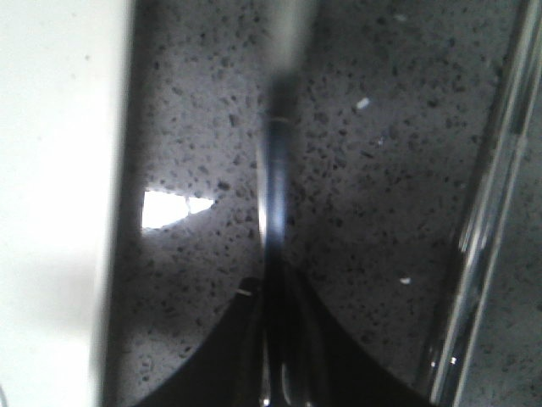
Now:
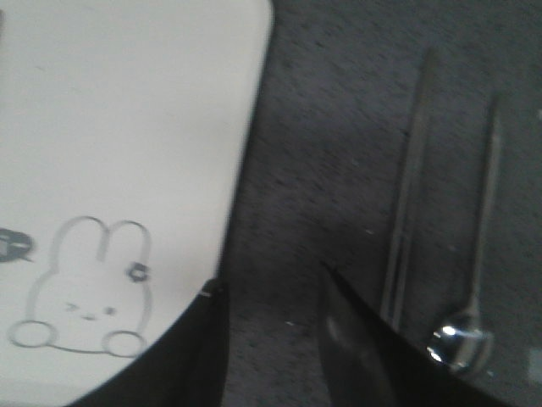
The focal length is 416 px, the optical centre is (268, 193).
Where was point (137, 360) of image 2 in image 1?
on the gripper
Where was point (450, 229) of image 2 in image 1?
out of view
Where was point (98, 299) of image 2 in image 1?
out of view
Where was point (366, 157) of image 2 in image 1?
[409, 133]
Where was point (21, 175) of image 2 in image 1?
out of view
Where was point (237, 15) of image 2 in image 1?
out of view
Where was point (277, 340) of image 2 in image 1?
out of view
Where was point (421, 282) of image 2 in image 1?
[492, 370]
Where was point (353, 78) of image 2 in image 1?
out of view
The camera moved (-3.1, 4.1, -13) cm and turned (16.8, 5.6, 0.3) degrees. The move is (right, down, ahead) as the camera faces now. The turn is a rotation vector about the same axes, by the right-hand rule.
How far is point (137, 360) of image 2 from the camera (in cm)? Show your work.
Same point in image 1: it moves with the camera, so can't triangulate
Depth ≈ 7.5 cm
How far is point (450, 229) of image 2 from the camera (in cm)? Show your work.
Same point in image 1: out of view, so can't triangulate
Depth ≈ 25.5 cm
